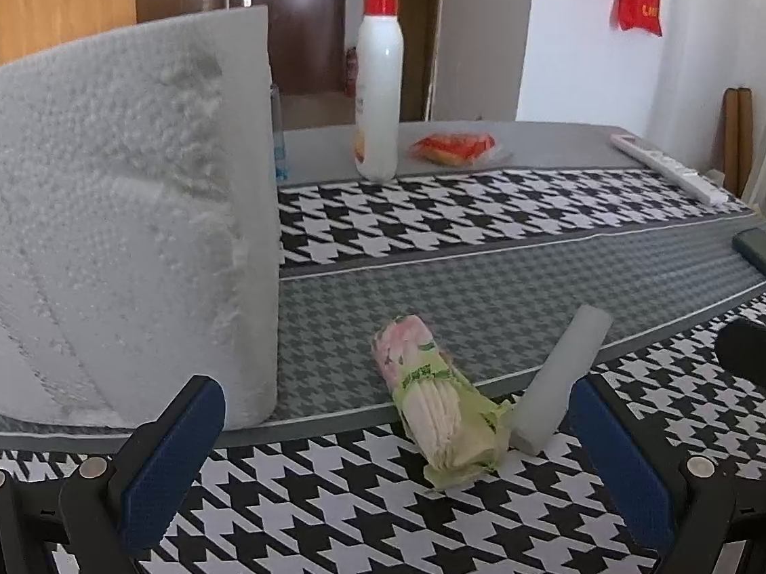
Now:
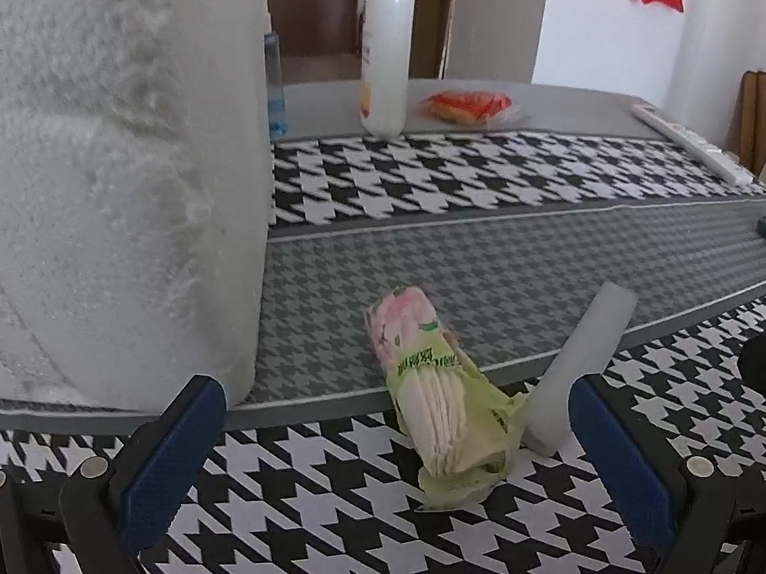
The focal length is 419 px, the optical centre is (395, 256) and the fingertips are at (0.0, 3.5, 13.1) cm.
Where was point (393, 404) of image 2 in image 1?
[399, 416]
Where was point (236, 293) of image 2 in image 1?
[264, 324]
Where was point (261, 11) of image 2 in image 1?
[266, 70]
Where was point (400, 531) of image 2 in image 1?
[410, 522]
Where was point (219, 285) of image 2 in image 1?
[253, 317]
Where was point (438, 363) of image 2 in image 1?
[436, 376]
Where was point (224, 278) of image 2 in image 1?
[256, 311]
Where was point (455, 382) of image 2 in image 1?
[451, 391]
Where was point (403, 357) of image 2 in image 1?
[406, 373]
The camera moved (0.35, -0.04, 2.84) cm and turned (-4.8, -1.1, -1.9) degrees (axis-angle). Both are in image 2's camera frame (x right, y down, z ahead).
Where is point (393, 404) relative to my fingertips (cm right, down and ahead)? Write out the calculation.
Same point in image 1: (399, 416)
Lens distortion: too large to triangulate
Estimated depth ≈ 15.6 cm
Right of the camera ≈ -0.1 cm
Down from the camera ≈ 5.8 cm
Offset = (right, down, depth) - fingertips = (-0.1, 5.8, 15.6) - (0.0, 3.5, 13.1) = (-0.1, 2.3, 2.5) cm
Would closing now pinch that exact spot? no
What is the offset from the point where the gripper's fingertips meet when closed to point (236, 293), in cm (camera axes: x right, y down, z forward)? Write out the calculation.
Same point in image 1: (264, 324)
Lens distortion: small
Without the rotation = (264, 324) rotated by (4.8, 1.1, 1.9) degrees = (272, 284)
Parallax in x = 272 - 236 = 36 px
Pixels from centre = 272 - 395 = -123 px
Depth = (focal length · move right - pixels from centre · move ahead) / parallax = (419 · 0.35 - (-123) · 2.84) / 36 = (146.65 - (-349.32)) / 36 = 495.97 / 36 = 13.8 cm
Right of the camera ≈ -5.6 cm
Down from the camera ≈ 1.3 cm
Offset = (right, down, depth) - fingertips = (-5.6, 1.3, 13.8) - (0.0, 3.5, 13.1) = (-5.6, -2.2, 0.7) cm
Would closing now pinch that exact spot? no
